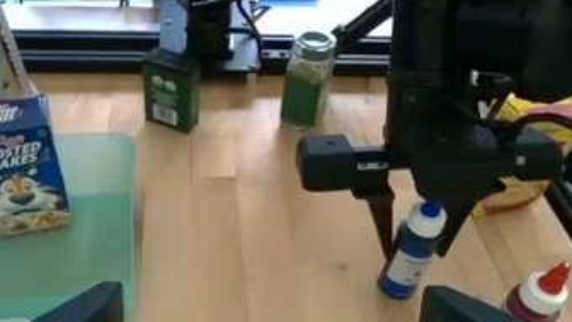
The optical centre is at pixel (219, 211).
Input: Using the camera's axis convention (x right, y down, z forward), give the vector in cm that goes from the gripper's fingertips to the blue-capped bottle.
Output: 14.7, -1.0, 31.3
